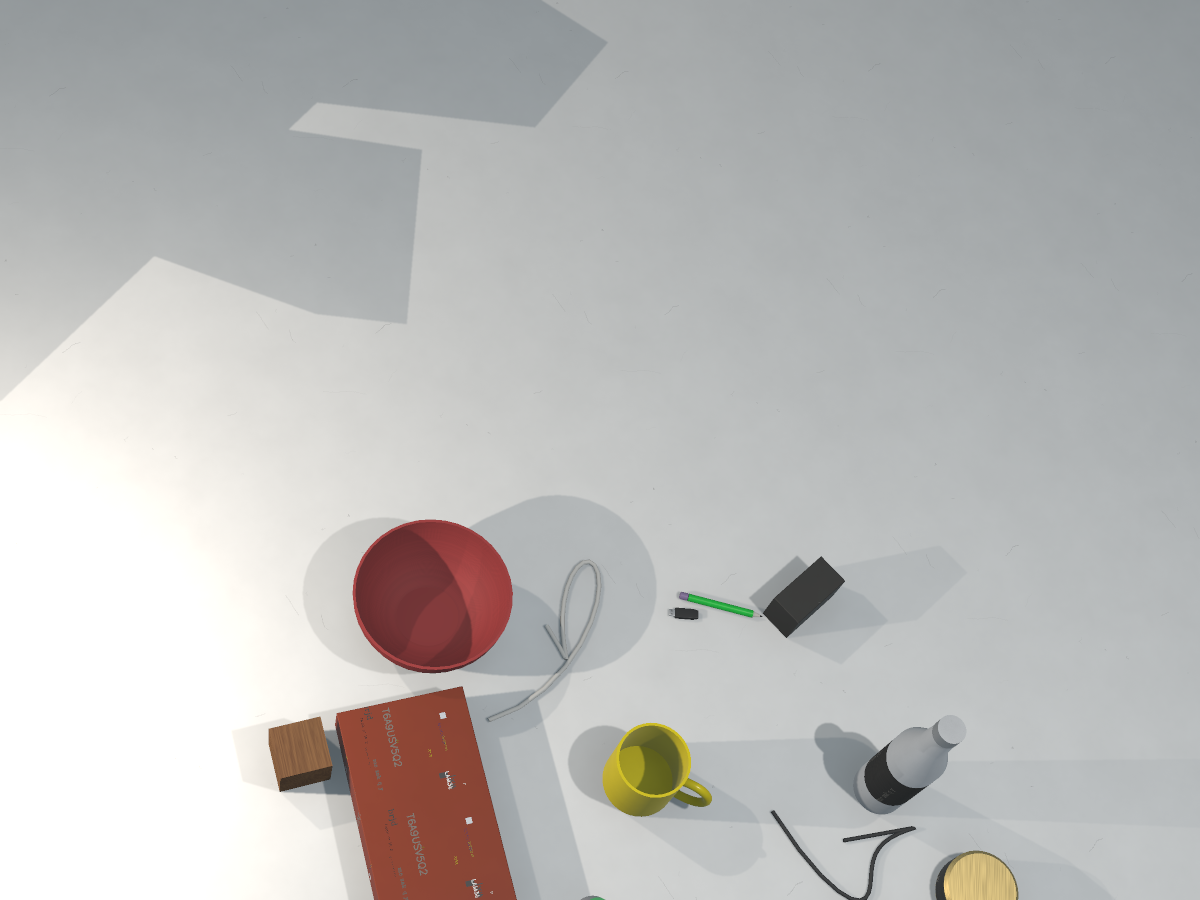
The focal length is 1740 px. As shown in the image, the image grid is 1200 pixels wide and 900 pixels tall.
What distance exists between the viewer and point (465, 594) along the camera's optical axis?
77.02 inches

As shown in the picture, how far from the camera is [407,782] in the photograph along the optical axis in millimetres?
1818

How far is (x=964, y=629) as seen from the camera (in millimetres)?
2059

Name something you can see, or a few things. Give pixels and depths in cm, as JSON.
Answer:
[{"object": "mug", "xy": [650, 771], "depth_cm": 191.1}]

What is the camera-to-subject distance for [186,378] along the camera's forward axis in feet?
6.62

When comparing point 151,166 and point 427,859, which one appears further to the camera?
point 151,166

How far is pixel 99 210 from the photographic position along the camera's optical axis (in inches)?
82.43

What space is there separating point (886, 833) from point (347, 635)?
0.64 metres

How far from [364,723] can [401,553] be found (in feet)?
0.67

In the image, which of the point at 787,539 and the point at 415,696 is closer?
the point at 415,696

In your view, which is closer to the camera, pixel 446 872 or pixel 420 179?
pixel 446 872

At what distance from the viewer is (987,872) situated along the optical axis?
1.90 meters

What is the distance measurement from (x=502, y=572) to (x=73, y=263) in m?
0.64

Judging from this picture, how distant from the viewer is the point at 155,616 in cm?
189.2

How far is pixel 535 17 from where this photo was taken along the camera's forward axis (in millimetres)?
2337

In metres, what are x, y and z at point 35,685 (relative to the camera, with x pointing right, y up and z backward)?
(-0.595, -0.248, -1.837)

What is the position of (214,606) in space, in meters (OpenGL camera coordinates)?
(-0.422, -0.171, -1.908)

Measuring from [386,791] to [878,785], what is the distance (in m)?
0.53
